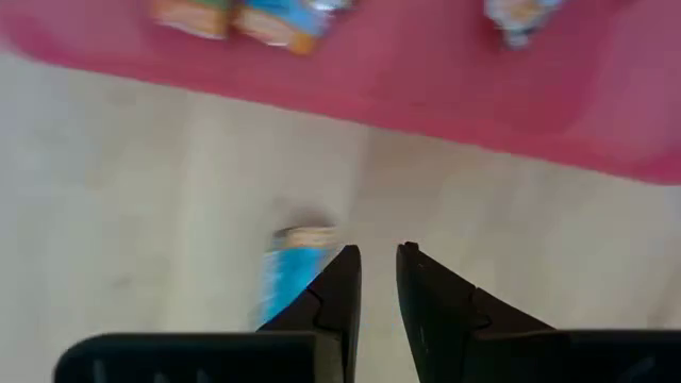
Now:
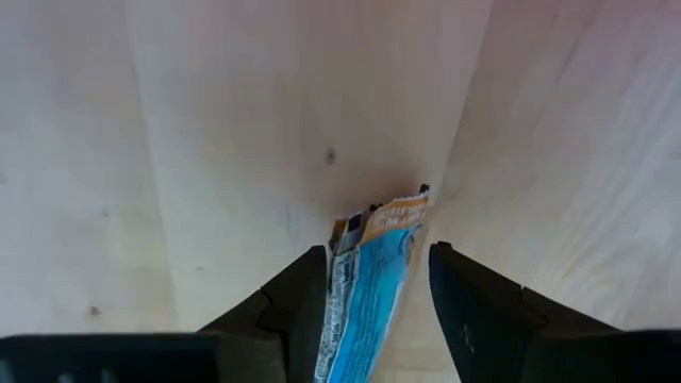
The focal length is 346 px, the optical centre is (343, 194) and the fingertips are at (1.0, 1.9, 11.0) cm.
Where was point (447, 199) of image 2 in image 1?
[349, 228]
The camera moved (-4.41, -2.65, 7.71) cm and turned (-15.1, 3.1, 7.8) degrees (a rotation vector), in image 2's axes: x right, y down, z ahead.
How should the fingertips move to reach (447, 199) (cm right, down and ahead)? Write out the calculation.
Match in image 1: (349, 228)
Lens distortion: small
Corrected for the turn = (349, 228) rotated by (15.1, -3.1, -7.8) degrees = (329, 137)
Parallax in x = 329 - 447 = -118 px
Pixels from centre = 329 - 343 = -14 px
Depth = (focal length · move right - pixels from centre · move ahead) / parallax = (346 · (-4.41) - (-14) · 7.71) / (-118) = (-1525.86 - (-107.94)) / (-118) = -1417.92 / (-118) = 12.0 cm
Right of the camera = (x - centre x) · depth / focal length = (447 - 343) · 12.0 / 346 = 3.6 cm
Down from the camera = (y - centre y) · depth / focal length = (199 - 194) · 12.0 / 346 = 0.2 cm
From the fingertips = (right, down, depth) - fingertips = (3.6, 0.2, 12.0) - (1.0, 1.9, 11.0) = (2.6, -1.7, 1.0) cm
Between the fingers? no
